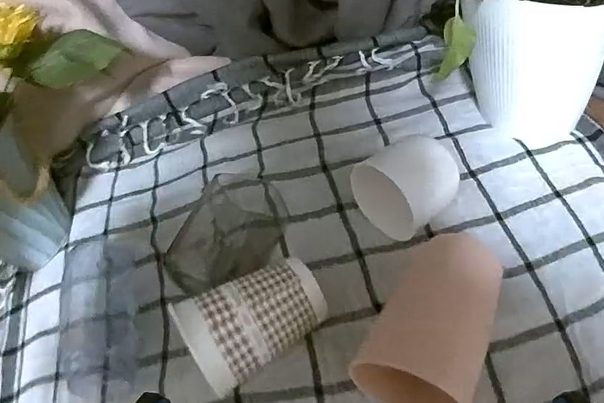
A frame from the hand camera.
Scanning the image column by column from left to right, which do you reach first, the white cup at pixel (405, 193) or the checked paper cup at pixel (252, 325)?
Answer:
the checked paper cup
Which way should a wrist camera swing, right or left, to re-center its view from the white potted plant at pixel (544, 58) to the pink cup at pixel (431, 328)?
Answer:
left
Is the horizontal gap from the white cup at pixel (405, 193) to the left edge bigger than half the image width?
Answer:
yes
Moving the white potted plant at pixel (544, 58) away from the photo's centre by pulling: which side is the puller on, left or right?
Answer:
right
